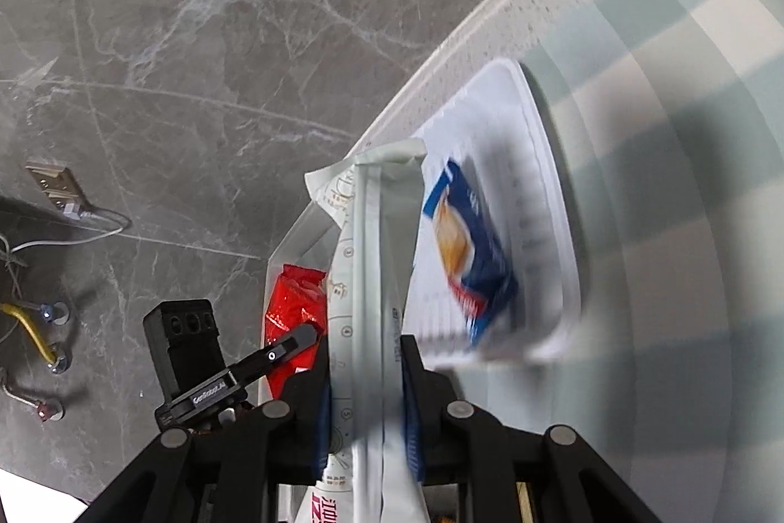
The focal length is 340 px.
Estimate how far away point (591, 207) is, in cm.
15.9
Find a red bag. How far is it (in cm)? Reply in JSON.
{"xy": [297, 300], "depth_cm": 24.9}
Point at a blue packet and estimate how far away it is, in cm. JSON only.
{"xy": [480, 275], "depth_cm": 19.0}
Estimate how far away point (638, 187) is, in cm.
13.2
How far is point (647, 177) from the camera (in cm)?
12.7
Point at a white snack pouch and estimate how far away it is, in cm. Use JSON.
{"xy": [362, 519], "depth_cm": 7.8}
